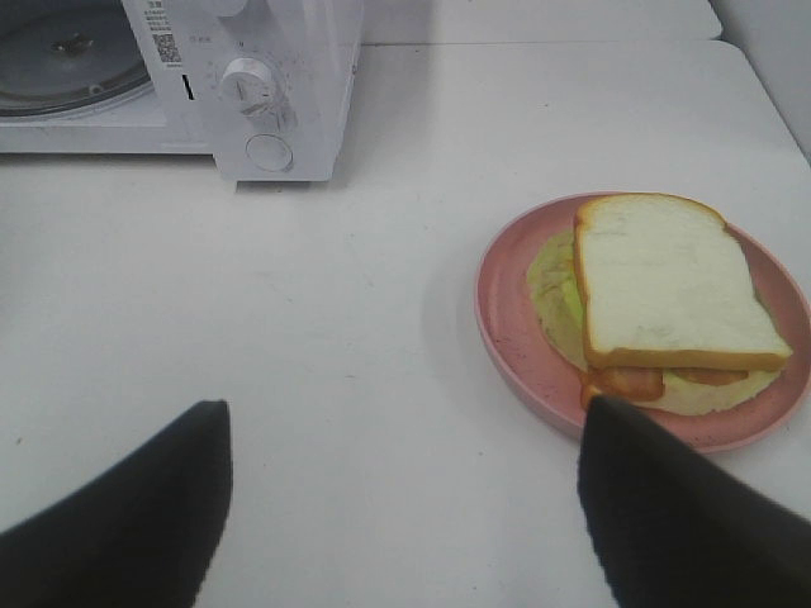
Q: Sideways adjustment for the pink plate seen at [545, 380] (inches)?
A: Right: 4 in.
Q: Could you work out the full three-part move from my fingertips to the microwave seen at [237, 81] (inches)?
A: Left: 4 in, up: 2 in, forward: 14 in.
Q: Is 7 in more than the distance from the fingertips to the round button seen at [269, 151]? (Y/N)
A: N.
